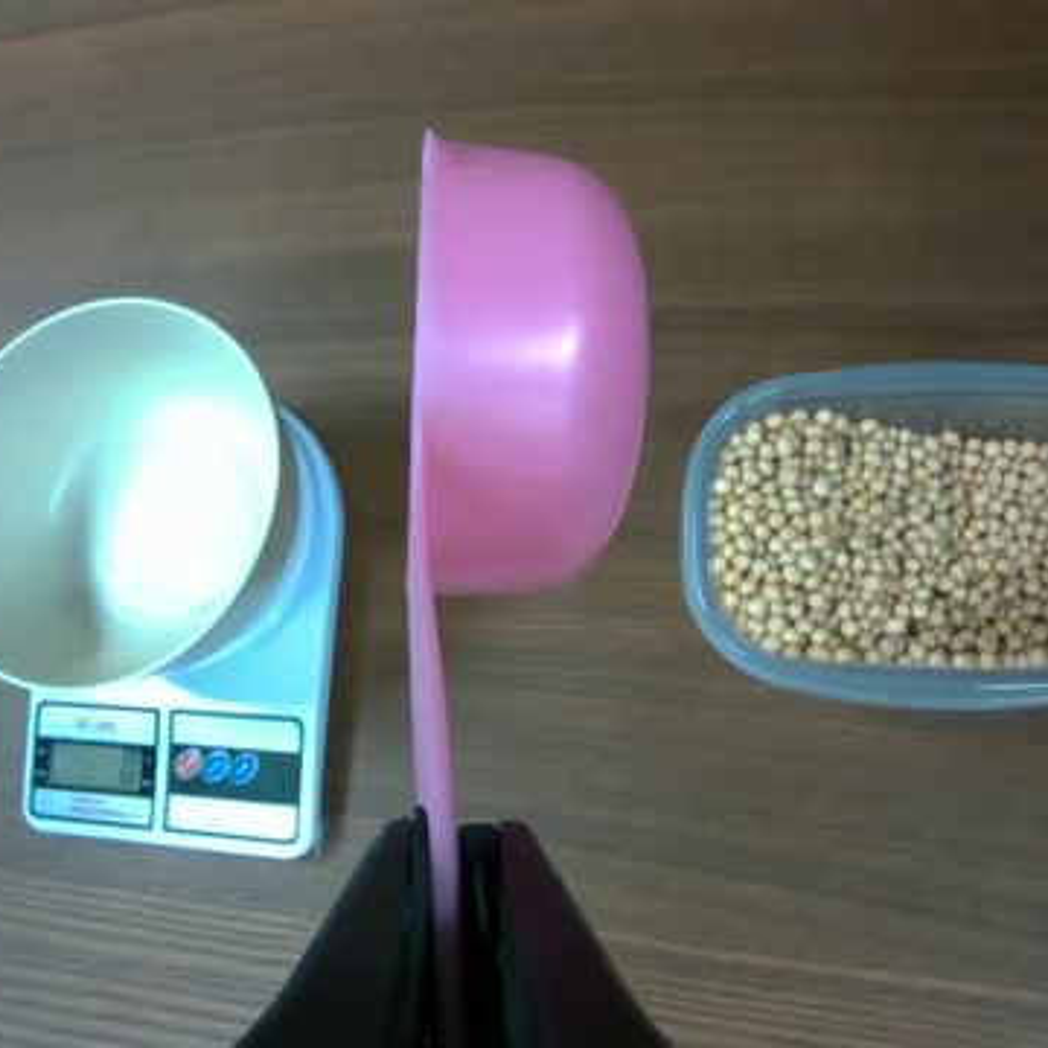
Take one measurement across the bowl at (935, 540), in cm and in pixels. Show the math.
True size ≈ 12.3 cm
Opposite edges: (935, 365), (935, 708)
Apparent size = 708 - 365 = 343 px
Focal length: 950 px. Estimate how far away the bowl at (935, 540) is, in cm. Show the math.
Distance from the camera = focal length · true size / apparent size = 950 · 12.3 / 343 = 34.1 cm
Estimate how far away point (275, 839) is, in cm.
41.7
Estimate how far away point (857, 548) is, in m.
0.347
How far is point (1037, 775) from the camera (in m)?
0.362
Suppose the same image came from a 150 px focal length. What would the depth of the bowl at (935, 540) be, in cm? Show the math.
Distance from the camera = focal length · true size / apparent size = 150 · 12.3 / 343 = 5.4 cm
